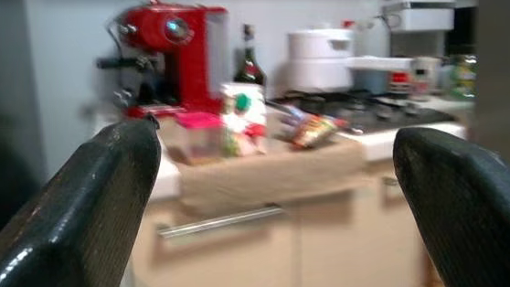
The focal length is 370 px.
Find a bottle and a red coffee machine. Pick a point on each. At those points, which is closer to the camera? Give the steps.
Bottle: at (249, 73), depth ≈ 102.9 cm
Red coffee machine: at (181, 41), depth ≈ 84.6 cm
Comparison: 84.6 < 102.9
Closer to the camera: red coffee machine
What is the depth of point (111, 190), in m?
0.07
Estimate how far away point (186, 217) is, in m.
0.55
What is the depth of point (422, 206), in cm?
8.7
